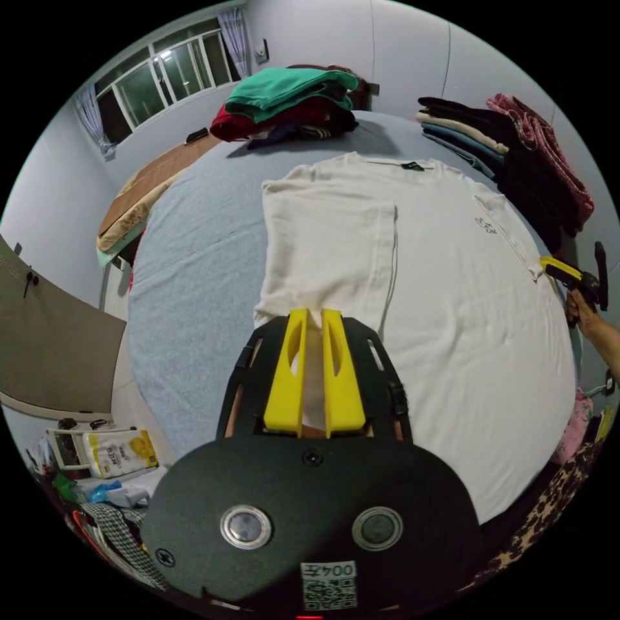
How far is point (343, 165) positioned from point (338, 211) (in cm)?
15.8

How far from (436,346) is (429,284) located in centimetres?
7.8

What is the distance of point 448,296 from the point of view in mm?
193

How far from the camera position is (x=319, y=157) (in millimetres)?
320

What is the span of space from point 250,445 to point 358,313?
16.4 centimetres

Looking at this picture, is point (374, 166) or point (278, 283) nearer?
point (278, 283)

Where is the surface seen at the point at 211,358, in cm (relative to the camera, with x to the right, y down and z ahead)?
(-11.6, 5.0, 18.7)

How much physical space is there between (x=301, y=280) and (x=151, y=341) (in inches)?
9.13

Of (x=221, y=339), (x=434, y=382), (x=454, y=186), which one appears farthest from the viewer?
(x=454, y=186)

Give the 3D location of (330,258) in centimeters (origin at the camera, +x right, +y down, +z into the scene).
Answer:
(2.2, -6.9, 21.5)

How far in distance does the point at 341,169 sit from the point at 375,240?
199mm

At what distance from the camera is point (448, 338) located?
176mm

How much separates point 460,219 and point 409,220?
4.96 inches

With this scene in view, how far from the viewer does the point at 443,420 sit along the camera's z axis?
0.148m

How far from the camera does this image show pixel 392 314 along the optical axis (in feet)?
0.624

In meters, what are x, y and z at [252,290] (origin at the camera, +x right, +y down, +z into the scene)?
(-0.073, -0.030, 0.212)

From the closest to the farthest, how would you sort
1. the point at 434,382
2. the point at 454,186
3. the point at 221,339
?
the point at 434,382 < the point at 221,339 < the point at 454,186

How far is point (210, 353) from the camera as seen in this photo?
18.9 cm

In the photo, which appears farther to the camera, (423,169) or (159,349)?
(423,169)

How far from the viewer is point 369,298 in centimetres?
19.5

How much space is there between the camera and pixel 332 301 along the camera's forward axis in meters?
0.195

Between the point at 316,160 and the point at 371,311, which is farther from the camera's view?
the point at 316,160

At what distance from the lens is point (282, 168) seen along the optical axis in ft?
1.011
